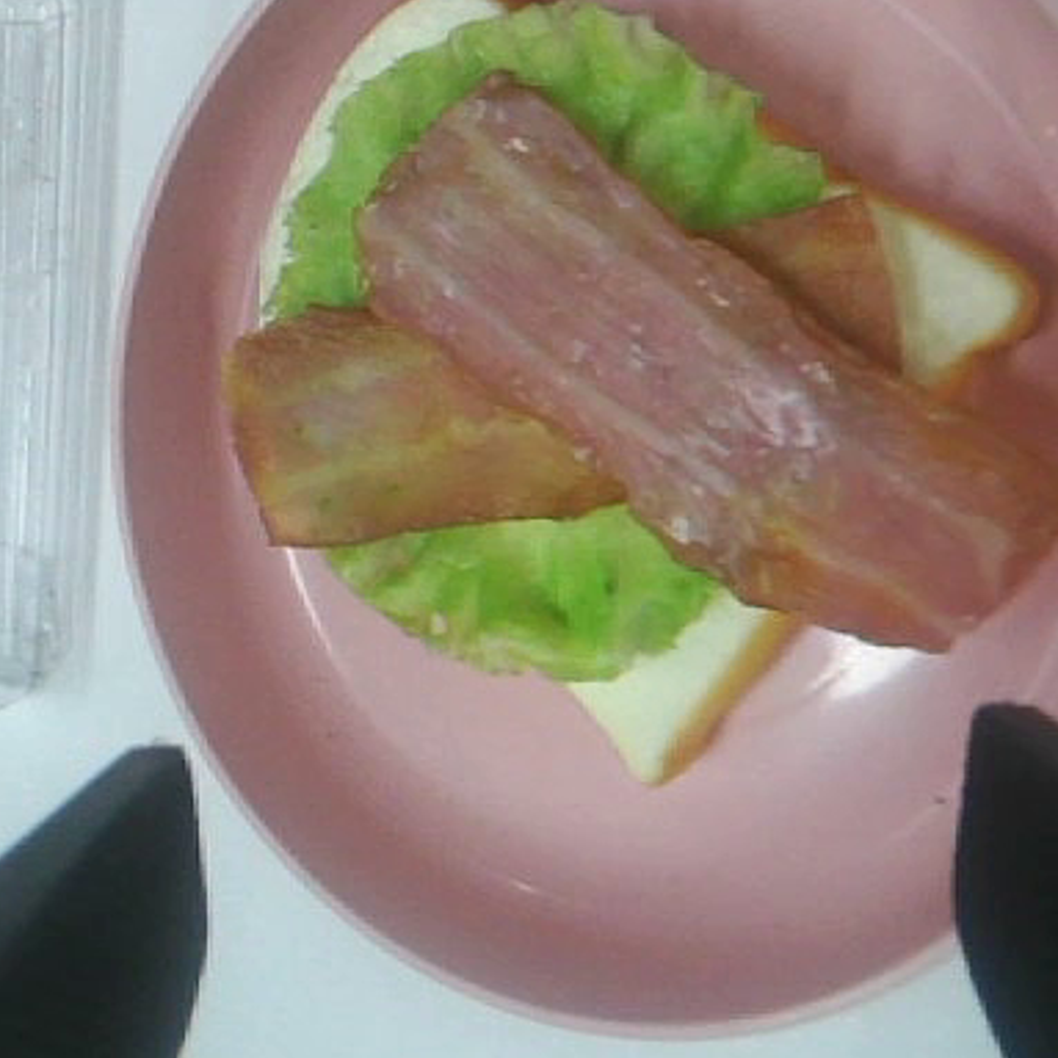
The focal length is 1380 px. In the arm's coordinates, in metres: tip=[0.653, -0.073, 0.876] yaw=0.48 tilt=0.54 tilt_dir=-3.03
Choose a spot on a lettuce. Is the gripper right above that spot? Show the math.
Lettuce: at (581, 598)
Where the gripper would land: (875, 567)
Gap right in the picture ≈ -0.052 m
Gap up in the picture ≈ -0.013 m
Picture right, in the arm's axes = (cos(yaw), sin(yaw)) = (cos(0.48), sin(0.48)) = (0.887, 0.462)
Picture up, in the arm's axes = (-sin(yaw), cos(yaw)) = (-0.462, 0.887)
Move = gap right * picture right + gap up * picture up = -0.052 * (0.887, 0.462) + (-0.013) * (-0.462, 0.887) = (-0.040, -0.036) m
Target = tip + move = (0.653, -0.073) + (-0.040, -0.036) = (0.613, -0.109) m
Length of the move = sqrt((-0.040)^2 + (-0.036)^2) = 0.054 m
Lined up (within 0.02 m)? 0.054 >= 0.02, so no
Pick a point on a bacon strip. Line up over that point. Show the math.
Bacon strip: at (863, 509)
Where the gripper would land: (875, 567)
Gap right in the picture ≈ -0.002 m
Gap up in the picture ≈ 0.009 m
Picture right, in the arm's axes = (cos(yaw), sin(yaw)) = (cos(0.48), sin(0.48)) = (0.887, 0.462)
Picture up, in the arm's axes = (-sin(yaw), cos(yaw)) = (-0.462, 0.887)
Move = gap right * picture right + gap up * picture up = -0.002 * (0.887, 0.462) + 0.009 * (-0.462, 0.887) = (-0.006, 0.007) m
Target = tip + move = (0.653, -0.073) + (-0.006, 0.007) = (0.647, -0.066) m
Length of the move = sqrt((-0.006)^2 + 0.007^2) = 0.009 m
Lined up before moving (within 0.02 m)? 0.009 < 0.02, so yes
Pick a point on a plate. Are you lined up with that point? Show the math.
Plate: at (457, 808)
Where the gripper would land: (875, 567)
Gap right in the picture ≈ -0.087 m
Gap up in the picture ≈ -0.065 m
Picture right, in the arm's axes = (cos(yaw), sin(yaw)) = (cos(0.48), sin(0.48)) = (0.887, 0.462)
Picture up, in the arm's axes = (-sin(yaw), cos(yaw)) = (-0.462, 0.887)
Move = gap right * picture right + gap up * picture up = -0.087 * (0.887, 0.462) + (-0.065) * (-0.462, 0.887) = (-0.047, -0.098) m
Target = tip + move = (0.653, -0.073) + (-0.047, -0.098) = (0.606, -0.171) m
Length of the move = sqrt((-0.047)^2 + (-0.098)^2) = 0.109 m
Lined up (within 0.02 m)? 0.109 >= 0.02, so no
